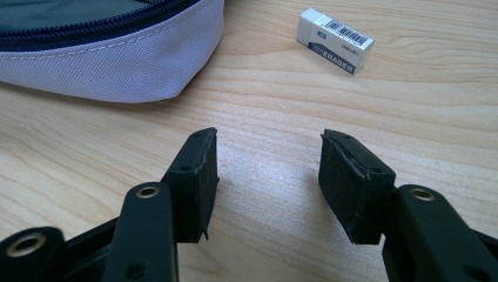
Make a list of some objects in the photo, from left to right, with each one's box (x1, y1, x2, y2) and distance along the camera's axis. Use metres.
1. lavender zippered pouch: [0, 0, 224, 103]; 0.097 m
2. white eraser: [297, 8, 375, 74]; 0.137 m

